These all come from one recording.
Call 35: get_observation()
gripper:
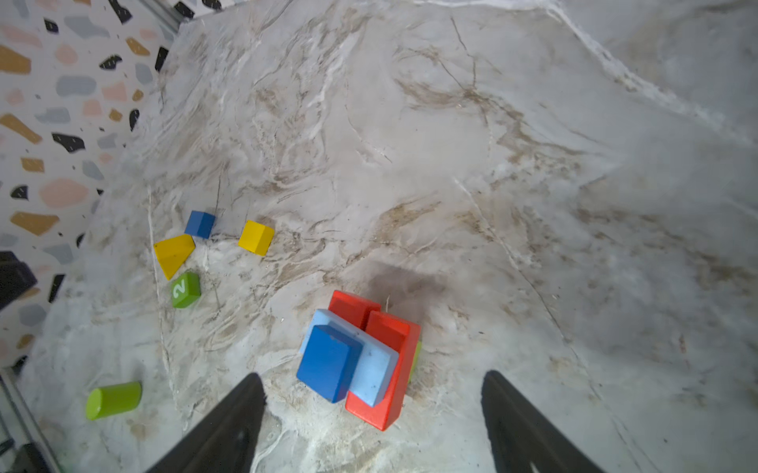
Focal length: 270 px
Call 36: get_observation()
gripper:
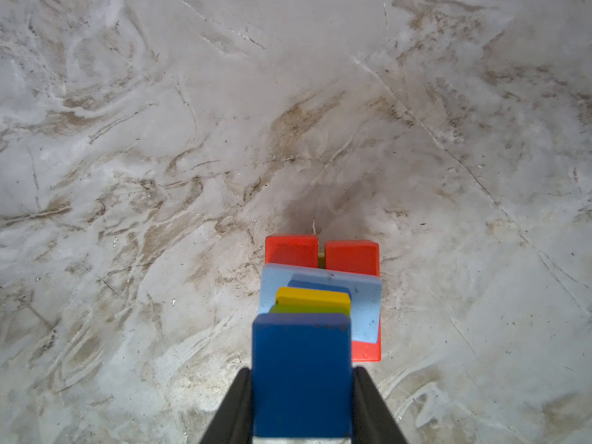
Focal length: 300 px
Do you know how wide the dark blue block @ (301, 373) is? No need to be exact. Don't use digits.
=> three centimetres
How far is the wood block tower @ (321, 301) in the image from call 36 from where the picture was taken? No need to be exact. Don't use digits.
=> twelve centimetres
